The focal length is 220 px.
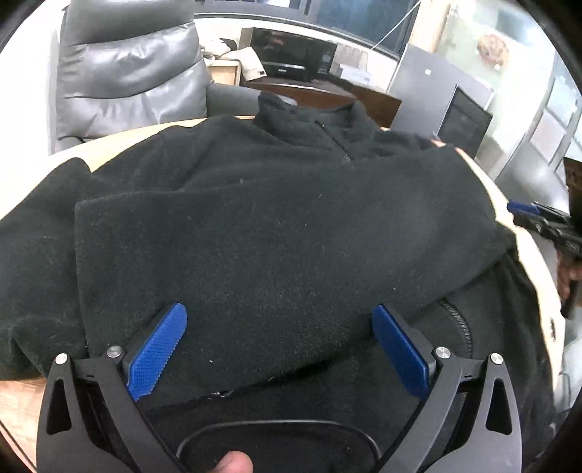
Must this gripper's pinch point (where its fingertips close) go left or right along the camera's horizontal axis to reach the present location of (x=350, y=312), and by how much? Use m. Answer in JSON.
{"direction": "right", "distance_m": 0.034}

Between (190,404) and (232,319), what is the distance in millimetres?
53

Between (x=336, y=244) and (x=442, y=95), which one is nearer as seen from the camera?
(x=336, y=244)

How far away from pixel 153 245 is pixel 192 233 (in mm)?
27

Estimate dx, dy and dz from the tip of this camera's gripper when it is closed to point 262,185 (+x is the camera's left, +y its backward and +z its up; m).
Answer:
(0.014, -0.010, 0.072)

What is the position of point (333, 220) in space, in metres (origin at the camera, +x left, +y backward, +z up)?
(-0.029, -0.130, 0.013)

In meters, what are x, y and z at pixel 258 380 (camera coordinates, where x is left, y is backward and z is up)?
(0.013, -0.091, -0.066)

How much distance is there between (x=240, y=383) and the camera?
0.294 feet

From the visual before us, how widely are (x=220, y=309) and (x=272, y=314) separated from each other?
0.088 feet

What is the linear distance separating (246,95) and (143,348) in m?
0.772

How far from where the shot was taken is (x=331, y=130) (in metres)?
0.244

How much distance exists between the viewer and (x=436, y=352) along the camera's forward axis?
0.202ft

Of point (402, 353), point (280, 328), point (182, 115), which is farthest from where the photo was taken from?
point (182, 115)

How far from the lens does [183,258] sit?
117 mm

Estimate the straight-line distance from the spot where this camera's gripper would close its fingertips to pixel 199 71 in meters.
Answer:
0.871

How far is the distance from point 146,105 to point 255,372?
77.1cm

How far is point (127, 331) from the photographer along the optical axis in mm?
91

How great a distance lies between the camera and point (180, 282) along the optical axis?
0.111 meters

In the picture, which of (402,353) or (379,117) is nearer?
(402,353)

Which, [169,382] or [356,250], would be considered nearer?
[169,382]

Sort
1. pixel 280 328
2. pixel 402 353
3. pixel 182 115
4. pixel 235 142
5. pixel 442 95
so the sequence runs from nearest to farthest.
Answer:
pixel 402 353, pixel 280 328, pixel 235 142, pixel 182 115, pixel 442 95

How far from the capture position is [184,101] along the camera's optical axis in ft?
1.957

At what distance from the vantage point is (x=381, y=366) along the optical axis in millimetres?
98

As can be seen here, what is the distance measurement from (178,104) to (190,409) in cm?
80.8

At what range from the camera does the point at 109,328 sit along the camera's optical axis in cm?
8.9

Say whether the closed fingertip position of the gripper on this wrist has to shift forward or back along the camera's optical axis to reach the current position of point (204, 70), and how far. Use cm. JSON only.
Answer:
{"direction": "forward", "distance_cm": 48.4}

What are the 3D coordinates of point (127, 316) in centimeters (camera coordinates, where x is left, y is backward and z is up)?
(8.8, -9.6, -4.1)
